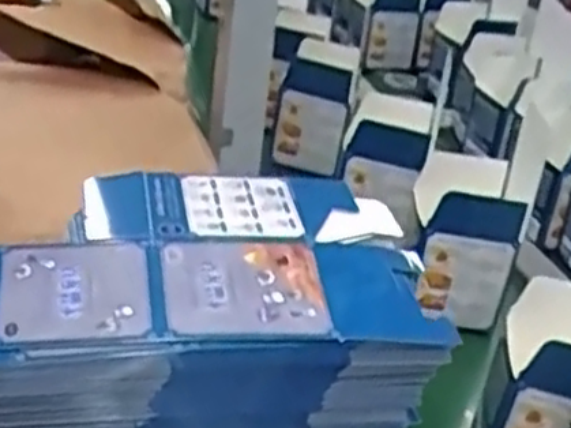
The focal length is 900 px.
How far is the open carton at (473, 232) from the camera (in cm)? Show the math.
Edge pixels: (534, 106), (462, 329)
Actual span: about 20.2 cm
Apparent span = sqrt((534 - 462)^2 + (329 - 106)^2) = 234 px
Distance from the camera = focal length * actual span / apparent span = 900 * 20.2 / 234 = 77.7 cm
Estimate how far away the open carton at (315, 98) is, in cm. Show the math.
Edge pixels: (328, 41), (298, 171)
Actual span: about 14.8 cm
Apparent span = sqrt((328 - 298)^2 + (171 - 41)^2) = 133 px
Distance from the camera = focal length * actual span / apparent span = 900 * 14.8 / 133 = 100.2 cm
